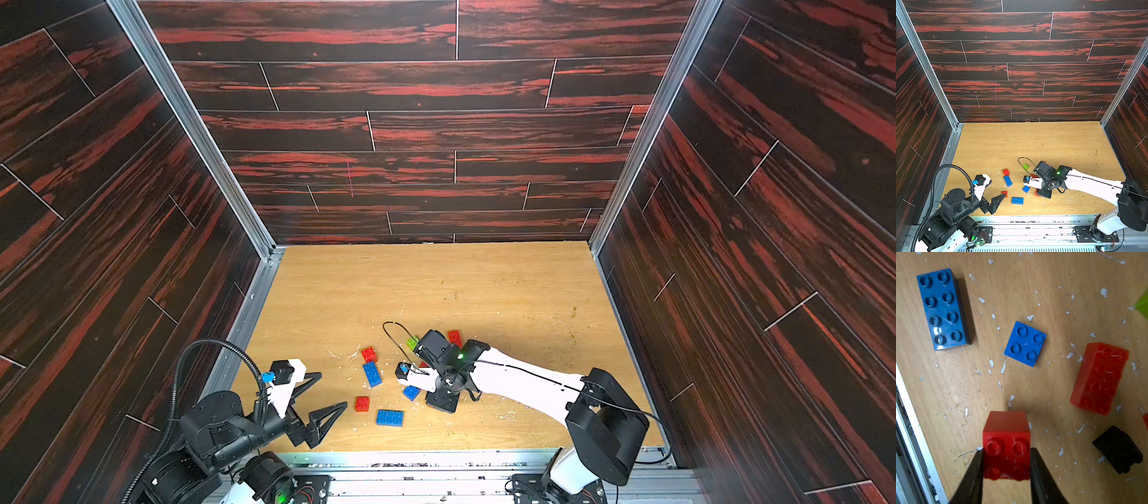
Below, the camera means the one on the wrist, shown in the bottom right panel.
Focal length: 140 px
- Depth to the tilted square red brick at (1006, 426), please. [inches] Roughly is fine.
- around 4 in
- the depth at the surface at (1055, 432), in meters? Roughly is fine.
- around 0.17 m
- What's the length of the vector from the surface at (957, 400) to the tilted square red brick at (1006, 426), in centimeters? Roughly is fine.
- around 8 cm
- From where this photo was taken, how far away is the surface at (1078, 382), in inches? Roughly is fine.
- around 6 in
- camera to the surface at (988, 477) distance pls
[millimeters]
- around 86 mm
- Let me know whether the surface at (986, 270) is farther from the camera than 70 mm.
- yes
